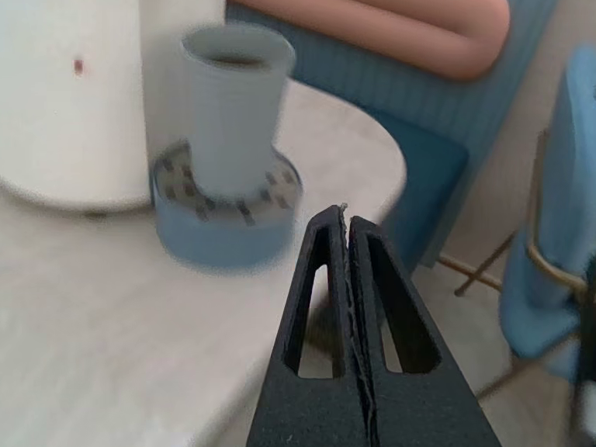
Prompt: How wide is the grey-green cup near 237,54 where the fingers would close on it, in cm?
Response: It's about 6 centimeters across.

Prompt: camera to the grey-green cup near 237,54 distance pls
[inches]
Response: Depth: 15 inches.

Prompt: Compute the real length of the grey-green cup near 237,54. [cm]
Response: It's about 13 centimeters long.

